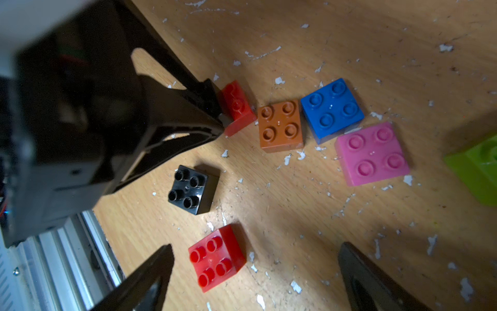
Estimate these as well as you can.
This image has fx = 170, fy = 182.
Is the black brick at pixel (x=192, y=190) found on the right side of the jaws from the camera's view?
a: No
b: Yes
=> a
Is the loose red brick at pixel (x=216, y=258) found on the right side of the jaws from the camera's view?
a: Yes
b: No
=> b
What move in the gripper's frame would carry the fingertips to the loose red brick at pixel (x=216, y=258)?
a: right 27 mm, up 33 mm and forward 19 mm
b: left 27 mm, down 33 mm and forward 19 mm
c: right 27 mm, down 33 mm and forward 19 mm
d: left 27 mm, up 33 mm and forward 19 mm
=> b
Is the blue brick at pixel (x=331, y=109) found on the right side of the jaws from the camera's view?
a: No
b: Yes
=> b
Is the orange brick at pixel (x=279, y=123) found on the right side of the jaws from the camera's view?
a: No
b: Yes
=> b
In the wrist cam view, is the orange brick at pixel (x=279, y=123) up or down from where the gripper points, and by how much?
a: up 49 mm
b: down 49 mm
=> a
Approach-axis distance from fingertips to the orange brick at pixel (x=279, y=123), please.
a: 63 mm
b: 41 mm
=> a
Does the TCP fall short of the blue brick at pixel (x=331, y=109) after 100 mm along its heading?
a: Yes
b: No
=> b
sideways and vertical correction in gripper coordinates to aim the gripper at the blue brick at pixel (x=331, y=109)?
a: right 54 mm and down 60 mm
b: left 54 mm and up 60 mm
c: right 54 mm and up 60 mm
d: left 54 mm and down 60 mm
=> c
